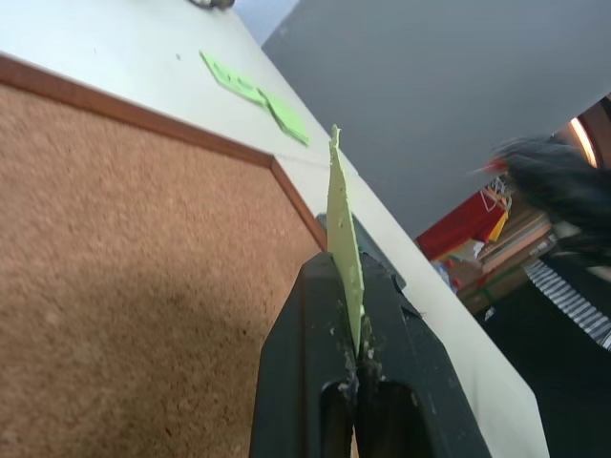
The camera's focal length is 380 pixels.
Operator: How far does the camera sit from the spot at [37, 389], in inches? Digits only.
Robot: 3.5
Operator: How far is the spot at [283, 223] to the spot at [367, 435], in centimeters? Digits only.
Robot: 20.0
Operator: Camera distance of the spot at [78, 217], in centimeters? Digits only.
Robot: 13.0
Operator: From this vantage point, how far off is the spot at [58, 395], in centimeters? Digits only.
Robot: 9.0
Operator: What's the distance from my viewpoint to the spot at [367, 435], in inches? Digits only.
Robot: 2.4
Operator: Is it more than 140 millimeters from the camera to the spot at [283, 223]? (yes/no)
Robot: yes
